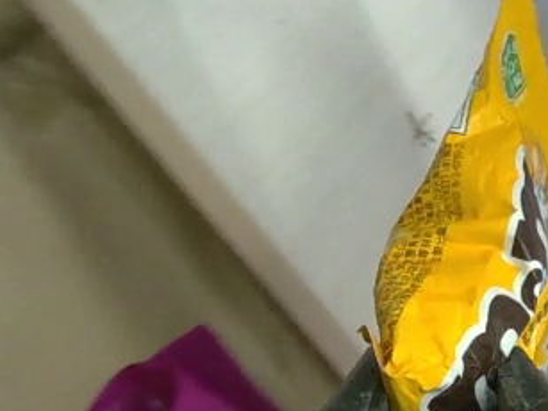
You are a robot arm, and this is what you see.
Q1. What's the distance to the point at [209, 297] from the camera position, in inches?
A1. About 11.5in

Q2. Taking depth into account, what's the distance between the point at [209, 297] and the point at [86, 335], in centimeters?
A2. About 4.8cm

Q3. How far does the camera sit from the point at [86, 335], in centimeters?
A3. About 26.0cm

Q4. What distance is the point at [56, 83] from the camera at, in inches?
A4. About 11.1in

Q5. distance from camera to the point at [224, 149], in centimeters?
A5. About 23.1cm

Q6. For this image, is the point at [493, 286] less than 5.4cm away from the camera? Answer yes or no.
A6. No

